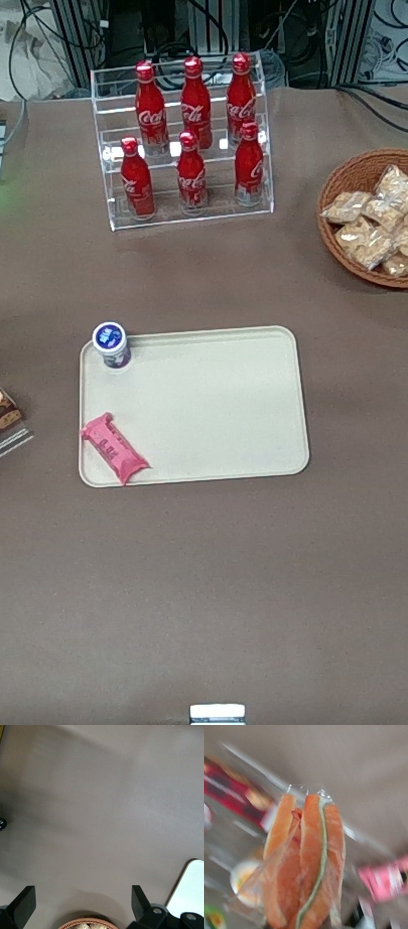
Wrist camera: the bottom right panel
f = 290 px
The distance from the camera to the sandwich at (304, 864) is 13.9 cm.
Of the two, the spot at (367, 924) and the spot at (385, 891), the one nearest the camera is the spot at (367, 924).
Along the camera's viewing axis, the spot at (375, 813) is 53.6 cm out.
